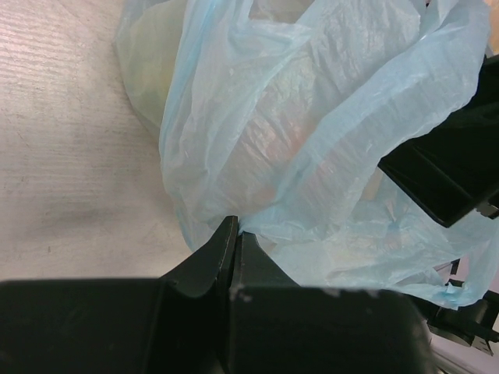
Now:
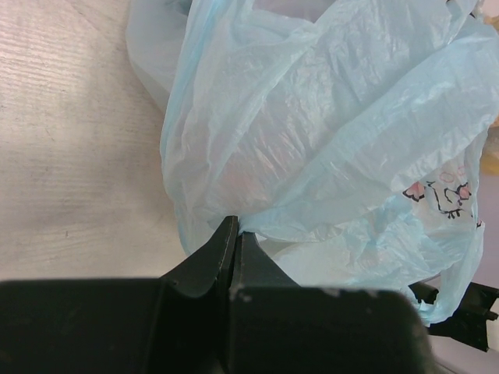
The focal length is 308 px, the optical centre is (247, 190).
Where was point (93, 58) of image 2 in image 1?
[72, 49]
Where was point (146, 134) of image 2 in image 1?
[136, 135]
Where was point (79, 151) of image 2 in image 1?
[59, 157]
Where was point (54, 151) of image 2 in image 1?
[30, 158]
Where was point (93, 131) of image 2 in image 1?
[74, 134]
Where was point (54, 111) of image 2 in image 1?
[28, 112]
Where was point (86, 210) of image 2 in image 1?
[71, 223]
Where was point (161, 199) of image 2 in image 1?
[154, 205]
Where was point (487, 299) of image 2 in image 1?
moved
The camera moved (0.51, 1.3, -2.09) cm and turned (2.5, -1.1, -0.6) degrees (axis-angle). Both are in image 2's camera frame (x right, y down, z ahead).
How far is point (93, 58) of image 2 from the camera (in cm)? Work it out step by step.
Same point in image 1: (72, 49)
Lens distortion: small
Corrected for the turn = (72, 49) rotated by (-2.5, 1.1, 0.6) degrees = (84, 65)
Disparity in x = 84 − 93 = -9 px, too small to triangulate
Depth by eye ≈ 19.2 cm
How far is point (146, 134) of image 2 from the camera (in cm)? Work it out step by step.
Same point in image 1: (136, 135)
Lens distortion: small
Corrected for the turn = (136, 135) rotated by (-2.5, 1.1, 0.6) degrees = (144, 148)
Disparity in y = 148 − 134 = 14 px
Pixels from centre = 148 − 190 = -42 px
Depth = (focal length × move down − pixels from centre × move ahead) / disparity = (308 × 1.3 − (-42) × (-2.09)) / 14 = (400.4 − 87.78) / 14 = 312.62 / 14 = 22.3 cm
